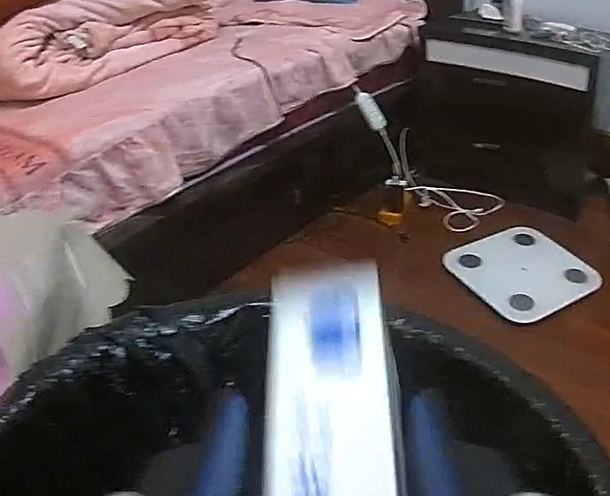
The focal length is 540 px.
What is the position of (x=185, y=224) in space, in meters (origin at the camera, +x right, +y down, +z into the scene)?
(-0.244, -0.049, 1.089)

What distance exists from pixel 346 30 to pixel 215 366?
4.189 feet

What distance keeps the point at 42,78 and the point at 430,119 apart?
1.021m

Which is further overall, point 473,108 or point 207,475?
point 473,108

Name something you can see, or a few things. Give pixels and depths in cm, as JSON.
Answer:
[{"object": "white floor scale", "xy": [519, 274], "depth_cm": 113.4}, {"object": "nightstand", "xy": [512, 84], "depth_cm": 125.5}, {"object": "pink bed", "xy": [115, 136], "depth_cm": 94.7}]

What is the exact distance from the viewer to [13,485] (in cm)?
23.2

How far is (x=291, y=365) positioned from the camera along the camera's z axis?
11.1 cm

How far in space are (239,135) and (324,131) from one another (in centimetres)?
25.5

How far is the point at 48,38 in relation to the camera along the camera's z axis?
1095 millimetres

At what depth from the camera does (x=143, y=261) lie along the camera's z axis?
1.030 m

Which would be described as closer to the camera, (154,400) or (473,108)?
(154,400)

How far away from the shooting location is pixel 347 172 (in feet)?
4.740

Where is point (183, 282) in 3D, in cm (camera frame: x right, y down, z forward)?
(-26.0, 7.3, 113.3)

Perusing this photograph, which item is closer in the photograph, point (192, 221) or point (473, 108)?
point (192, 221)

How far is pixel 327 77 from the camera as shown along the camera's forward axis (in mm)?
1318

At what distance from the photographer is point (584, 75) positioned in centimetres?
111.4

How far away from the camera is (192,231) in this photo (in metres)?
1.108

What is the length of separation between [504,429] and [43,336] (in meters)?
0.347
